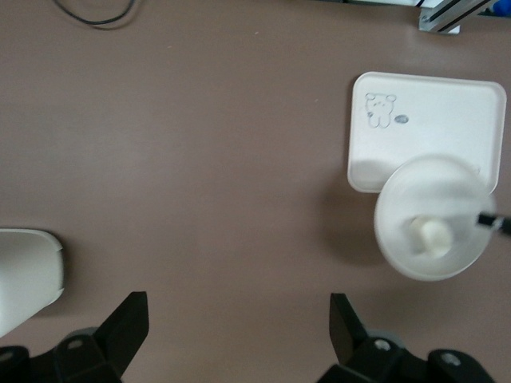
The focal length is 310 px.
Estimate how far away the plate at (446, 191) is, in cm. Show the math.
True size ≈ 18.4 cm
Edges: (391, 177), (475, 260)
Apparent size = √((475 − 391)² + (260 − 177)²) = 118 px
Depth = focal length × true size ÷ apparent size = 310 × 18.4 ÷ 118 = 48.3 cm
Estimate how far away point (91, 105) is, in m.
0.532
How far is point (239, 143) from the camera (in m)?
0.561
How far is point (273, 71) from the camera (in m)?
0.557
